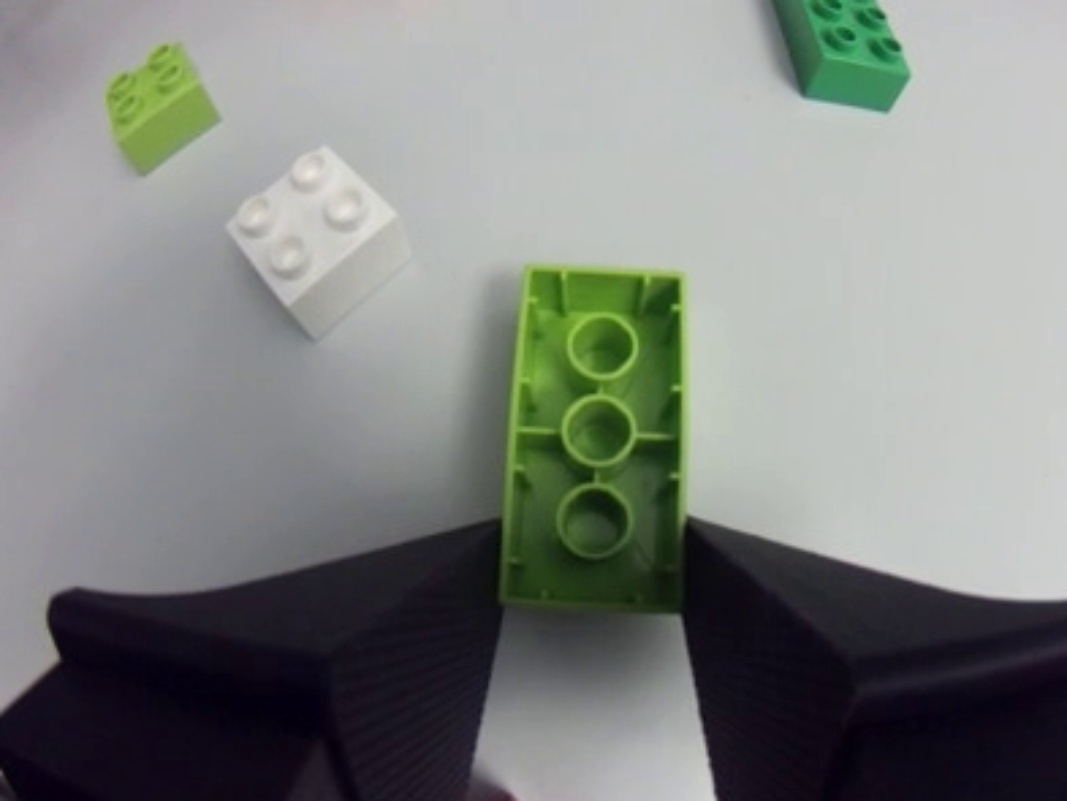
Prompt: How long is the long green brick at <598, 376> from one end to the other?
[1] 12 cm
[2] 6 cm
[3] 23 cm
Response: [2]

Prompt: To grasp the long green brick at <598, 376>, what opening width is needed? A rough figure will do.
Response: 3 cm.

